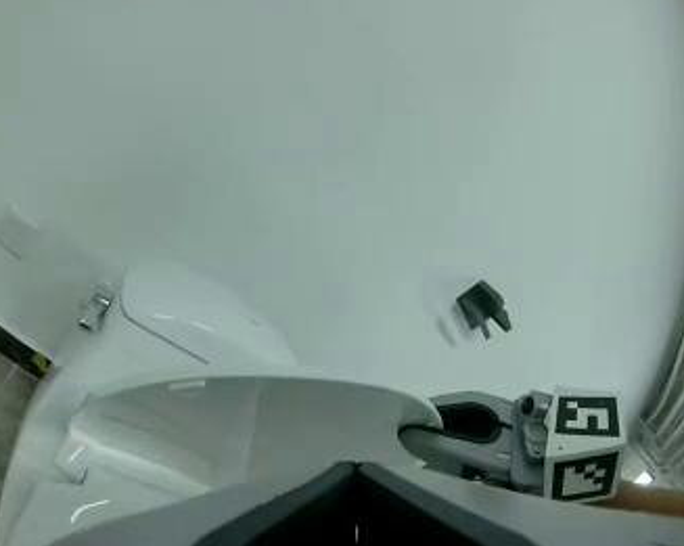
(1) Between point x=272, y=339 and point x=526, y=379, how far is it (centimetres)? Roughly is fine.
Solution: 126 cm
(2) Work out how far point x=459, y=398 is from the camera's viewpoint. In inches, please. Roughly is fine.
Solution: 12 in
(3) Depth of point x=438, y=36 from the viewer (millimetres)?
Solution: 585 mm
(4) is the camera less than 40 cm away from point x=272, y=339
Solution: no
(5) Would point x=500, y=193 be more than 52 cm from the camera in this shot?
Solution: yes
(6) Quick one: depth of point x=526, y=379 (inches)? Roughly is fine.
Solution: 50 in
